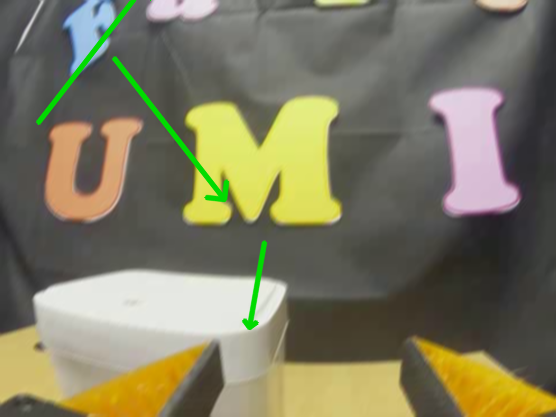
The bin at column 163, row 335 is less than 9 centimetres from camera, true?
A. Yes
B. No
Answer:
B
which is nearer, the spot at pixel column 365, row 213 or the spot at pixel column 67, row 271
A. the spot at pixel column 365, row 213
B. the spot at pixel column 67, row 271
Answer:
A
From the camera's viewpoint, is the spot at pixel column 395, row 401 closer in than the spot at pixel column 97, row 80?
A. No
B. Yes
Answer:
B
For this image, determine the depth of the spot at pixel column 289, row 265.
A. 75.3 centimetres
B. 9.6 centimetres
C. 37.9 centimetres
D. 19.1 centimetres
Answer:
A
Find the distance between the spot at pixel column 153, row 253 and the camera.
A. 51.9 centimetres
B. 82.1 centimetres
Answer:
B
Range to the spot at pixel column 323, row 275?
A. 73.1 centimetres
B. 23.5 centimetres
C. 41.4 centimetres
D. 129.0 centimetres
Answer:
A
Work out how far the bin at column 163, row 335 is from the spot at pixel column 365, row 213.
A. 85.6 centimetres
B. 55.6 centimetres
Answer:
B
